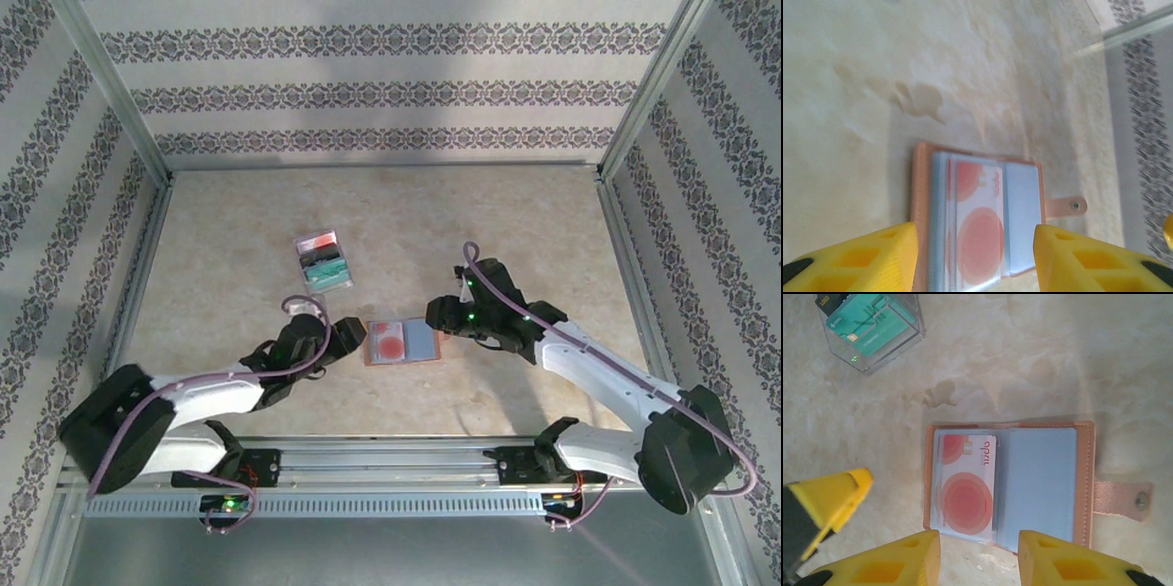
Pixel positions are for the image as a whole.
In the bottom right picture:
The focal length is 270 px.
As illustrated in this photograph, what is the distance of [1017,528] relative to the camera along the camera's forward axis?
8.22 inches

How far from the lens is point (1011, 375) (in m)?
0.23

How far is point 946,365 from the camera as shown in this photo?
0.27 m

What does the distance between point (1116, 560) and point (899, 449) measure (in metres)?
0.26

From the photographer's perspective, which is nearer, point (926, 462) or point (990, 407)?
point (990, 407)

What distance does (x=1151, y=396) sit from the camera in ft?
0.56

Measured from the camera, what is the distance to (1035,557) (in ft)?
0.23

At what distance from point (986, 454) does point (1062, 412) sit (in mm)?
69

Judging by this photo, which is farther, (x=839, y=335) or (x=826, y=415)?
(x=826, y=415)

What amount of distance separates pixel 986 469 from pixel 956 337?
13.6cm

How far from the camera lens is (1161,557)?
0.16 metres

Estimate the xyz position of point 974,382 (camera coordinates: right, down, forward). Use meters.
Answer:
(-0.003, -0.053, 0.248)

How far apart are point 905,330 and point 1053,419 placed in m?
0.20

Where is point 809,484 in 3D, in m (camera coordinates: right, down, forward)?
(-0.113, 0.030, 0.176)

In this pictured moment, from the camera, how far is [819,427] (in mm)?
398

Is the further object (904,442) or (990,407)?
(904,442)

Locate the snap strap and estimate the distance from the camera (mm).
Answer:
(1120, 499), 177 mm

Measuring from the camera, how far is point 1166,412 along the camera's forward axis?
6.55 inches
